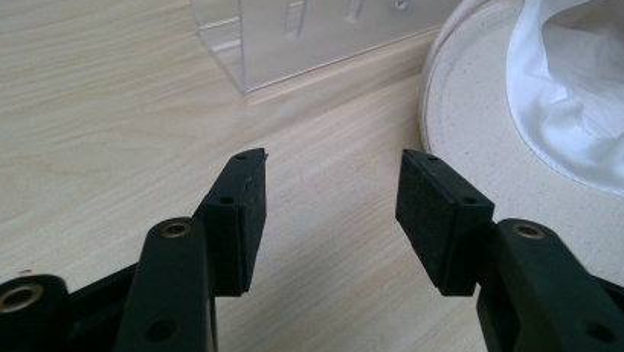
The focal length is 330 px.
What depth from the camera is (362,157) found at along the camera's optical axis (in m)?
0.169

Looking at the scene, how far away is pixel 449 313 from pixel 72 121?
0.192 meters

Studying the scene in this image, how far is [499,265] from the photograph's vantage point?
0.218 ft

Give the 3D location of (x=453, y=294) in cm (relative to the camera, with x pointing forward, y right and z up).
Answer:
(8.2, 3.5, -3.0)

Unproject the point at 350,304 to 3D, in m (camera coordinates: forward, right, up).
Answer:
(0.129, 0.015, -0.050)

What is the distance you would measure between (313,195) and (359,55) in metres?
0.110

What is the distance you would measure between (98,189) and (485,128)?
0.182 m

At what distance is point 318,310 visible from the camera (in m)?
0.126

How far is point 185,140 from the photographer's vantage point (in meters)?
0.162

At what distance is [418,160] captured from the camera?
9.6 centimetres

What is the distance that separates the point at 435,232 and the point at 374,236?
65 millimetres

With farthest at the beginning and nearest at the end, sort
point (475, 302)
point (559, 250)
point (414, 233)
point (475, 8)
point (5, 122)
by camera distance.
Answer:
point (475, 8) → point (5, 122) → point (475, 302) → point (414, 233) → point (559, 250)

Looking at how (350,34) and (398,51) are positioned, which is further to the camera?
(398,51)

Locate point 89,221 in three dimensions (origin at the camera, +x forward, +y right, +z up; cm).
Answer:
(13.4, -9.1, -1.9)

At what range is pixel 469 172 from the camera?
0.156m

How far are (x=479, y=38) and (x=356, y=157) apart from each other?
0.297 ft

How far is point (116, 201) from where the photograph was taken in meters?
0.140

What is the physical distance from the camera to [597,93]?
178 mm

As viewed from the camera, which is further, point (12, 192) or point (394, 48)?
point (394, 48)

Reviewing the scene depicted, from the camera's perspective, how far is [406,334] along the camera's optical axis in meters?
0.125

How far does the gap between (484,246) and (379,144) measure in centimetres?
10.8

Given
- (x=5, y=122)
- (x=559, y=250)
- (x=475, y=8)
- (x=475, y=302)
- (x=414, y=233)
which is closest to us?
(x=559, y=250)

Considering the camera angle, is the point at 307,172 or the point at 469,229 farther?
the point at 307,172
